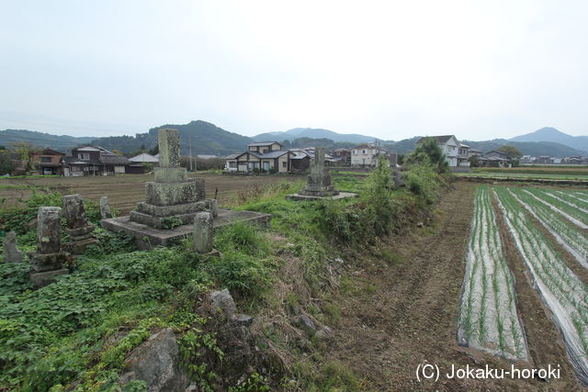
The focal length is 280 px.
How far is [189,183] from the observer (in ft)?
20.9

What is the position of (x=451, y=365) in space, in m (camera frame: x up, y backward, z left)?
(-2.48, -4.06, -2.30)

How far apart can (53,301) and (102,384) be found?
69.4 inches

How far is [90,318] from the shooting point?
3078 mm

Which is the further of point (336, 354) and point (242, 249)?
point (242, 249)

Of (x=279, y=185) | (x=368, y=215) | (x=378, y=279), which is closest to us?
(x=378, y=279)

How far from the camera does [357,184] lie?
17.3 metres

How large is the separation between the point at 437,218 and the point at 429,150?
75.1ft

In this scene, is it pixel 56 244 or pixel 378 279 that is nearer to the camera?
pixel 56 244

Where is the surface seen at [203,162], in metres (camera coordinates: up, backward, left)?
(7.12, -59.81, 19.47)

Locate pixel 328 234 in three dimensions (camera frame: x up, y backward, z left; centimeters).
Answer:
(-108, -780, -97)

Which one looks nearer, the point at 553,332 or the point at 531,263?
the point at 553,332

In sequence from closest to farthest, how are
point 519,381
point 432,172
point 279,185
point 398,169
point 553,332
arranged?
point 519,381
point 553,332
point 279,185
point 398,169
point 432,172

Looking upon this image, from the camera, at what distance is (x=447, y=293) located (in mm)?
6219

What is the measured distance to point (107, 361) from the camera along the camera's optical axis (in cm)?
235

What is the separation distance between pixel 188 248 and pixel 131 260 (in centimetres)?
85

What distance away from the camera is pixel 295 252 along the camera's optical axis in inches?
237

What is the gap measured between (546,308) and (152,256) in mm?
7396

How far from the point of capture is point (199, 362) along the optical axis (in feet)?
9.32

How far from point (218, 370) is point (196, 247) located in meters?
2.04

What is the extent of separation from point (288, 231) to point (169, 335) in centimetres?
451

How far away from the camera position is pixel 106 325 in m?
2.81

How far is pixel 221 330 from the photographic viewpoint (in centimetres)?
315
